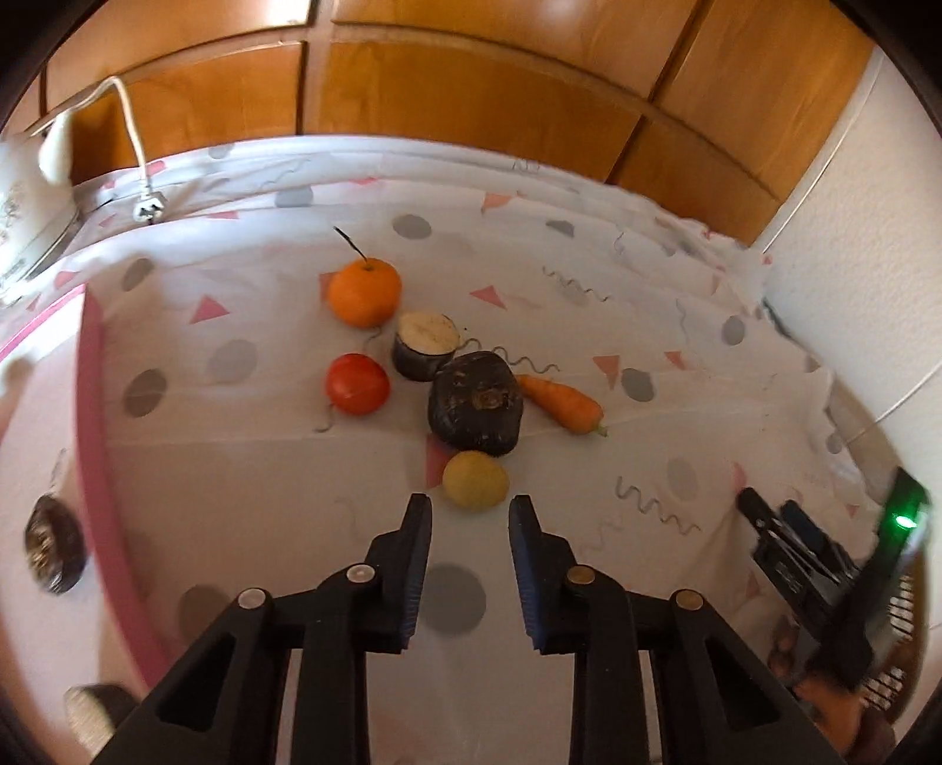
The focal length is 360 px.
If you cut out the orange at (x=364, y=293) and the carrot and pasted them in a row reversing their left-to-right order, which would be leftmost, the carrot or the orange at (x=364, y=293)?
the carrot
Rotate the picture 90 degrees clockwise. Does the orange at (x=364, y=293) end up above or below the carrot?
above
